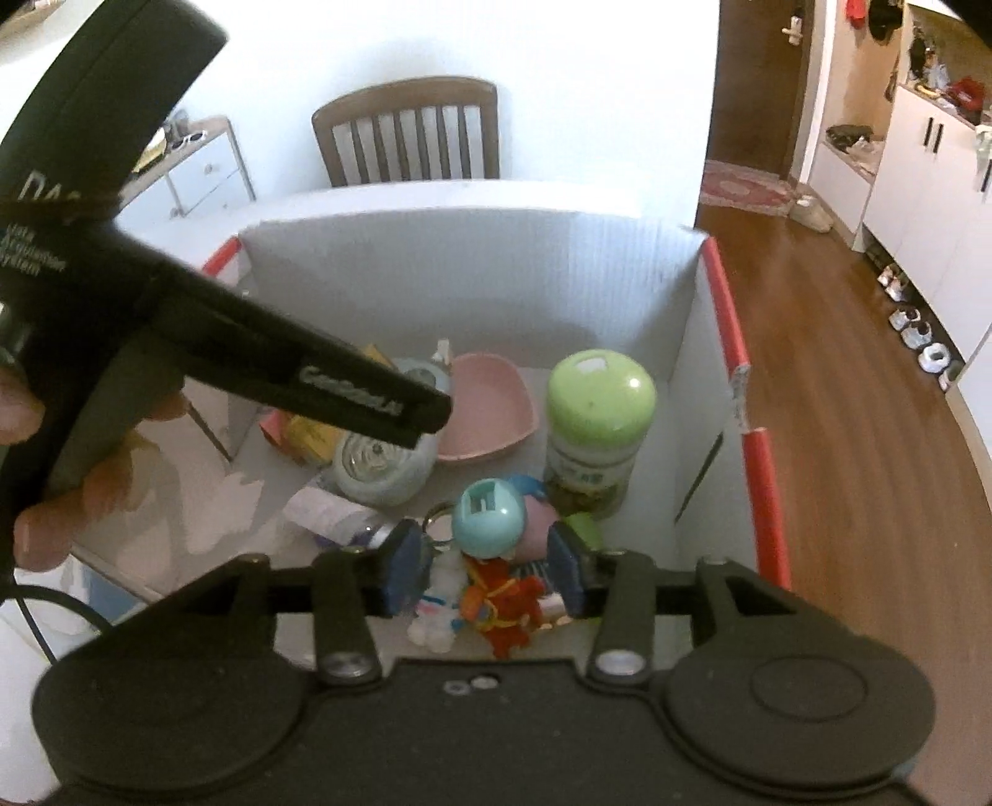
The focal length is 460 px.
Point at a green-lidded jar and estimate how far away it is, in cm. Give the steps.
Pixel: (601, 395)
Edges: (548, 432), (644, 434)
Apparent size = √((644 − 548)² + (434 − 432)²) = 96 px
Real size ≈ 3.9 cm
Distance from the camera = focal length × real size / apparent size = 460 × 3.9 / 96 = 18.7 cm
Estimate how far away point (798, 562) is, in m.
0.897
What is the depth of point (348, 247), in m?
0.248
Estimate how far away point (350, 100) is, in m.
0.873
